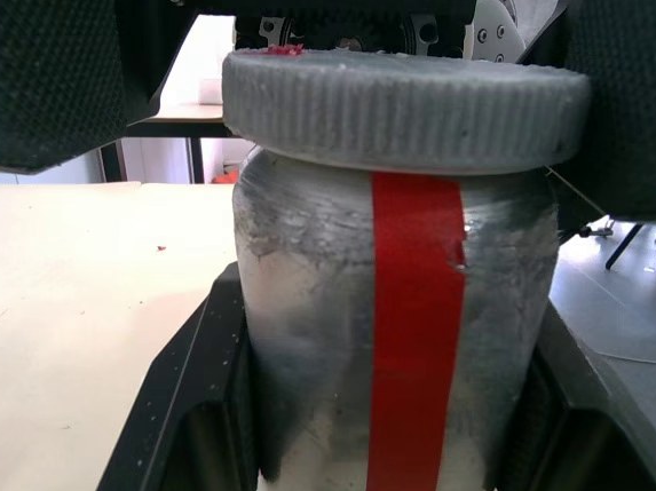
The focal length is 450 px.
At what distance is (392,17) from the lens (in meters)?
0.10

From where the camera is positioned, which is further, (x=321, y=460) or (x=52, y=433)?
(x=52, y=433)

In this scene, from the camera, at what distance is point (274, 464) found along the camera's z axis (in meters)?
0.07

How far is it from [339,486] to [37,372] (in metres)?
0.28

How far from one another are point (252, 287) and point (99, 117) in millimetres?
35

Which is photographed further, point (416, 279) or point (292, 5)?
point (292, 5)

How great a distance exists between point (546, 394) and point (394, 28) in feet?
0.27

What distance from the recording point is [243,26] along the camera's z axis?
0.10m

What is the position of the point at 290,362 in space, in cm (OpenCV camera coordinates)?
(-0.5, 1.6, 6.1)

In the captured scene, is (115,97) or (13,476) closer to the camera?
(115,97)

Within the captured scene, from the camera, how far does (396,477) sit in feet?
0.20

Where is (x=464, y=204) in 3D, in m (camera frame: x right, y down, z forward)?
(0.017, -0.005, 0.056)

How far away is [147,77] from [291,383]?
0.07 m

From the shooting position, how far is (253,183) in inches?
2.42

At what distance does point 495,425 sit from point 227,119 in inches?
2.25

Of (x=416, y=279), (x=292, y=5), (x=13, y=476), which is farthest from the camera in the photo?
(x=13, y=476)

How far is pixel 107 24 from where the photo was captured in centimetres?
6.7

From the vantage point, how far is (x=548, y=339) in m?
0.07

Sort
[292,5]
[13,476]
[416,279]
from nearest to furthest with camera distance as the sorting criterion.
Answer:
[416,279], [292,5], [13,476]

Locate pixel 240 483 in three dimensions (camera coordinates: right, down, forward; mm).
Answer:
(-12, 34, 64)

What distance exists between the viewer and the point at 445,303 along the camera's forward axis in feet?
0.18

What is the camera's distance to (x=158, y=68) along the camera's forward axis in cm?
9.5
